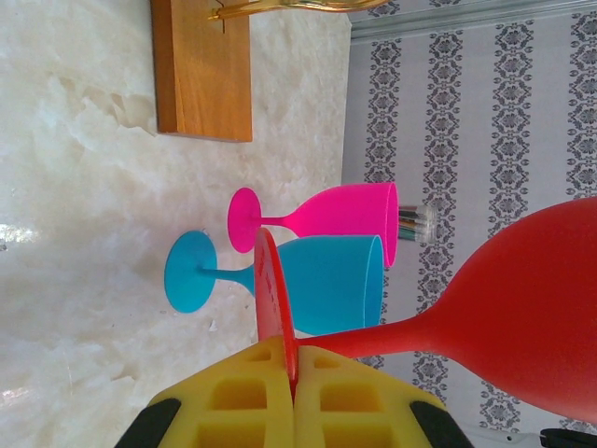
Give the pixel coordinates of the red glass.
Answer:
(522, 317)

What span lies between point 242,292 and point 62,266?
227 millimetres

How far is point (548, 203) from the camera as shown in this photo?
0.724m

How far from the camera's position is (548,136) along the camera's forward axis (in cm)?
73.3

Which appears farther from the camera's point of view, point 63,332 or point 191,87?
point 191,87

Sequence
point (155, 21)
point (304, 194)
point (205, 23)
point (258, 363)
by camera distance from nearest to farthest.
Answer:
point (258, 363), point (155, 21), point (205, 23), point (304, 194)

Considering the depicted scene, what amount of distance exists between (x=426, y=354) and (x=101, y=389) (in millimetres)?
699

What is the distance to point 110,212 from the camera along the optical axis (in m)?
0.250

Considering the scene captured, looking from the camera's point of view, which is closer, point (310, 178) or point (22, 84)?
point (22, 84)

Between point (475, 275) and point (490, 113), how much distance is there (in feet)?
2.619

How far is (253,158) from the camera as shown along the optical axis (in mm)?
435

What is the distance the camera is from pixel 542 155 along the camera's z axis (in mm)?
734

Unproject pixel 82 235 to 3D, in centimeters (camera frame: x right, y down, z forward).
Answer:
(-13.3, 0.5, 23.1)

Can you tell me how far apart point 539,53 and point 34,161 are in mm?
913

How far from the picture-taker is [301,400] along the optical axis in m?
0.063

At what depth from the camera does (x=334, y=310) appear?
246 mm

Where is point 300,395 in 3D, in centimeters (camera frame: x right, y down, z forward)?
(0.2, 3.0, 6.5)

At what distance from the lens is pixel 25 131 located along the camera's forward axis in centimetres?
19.6
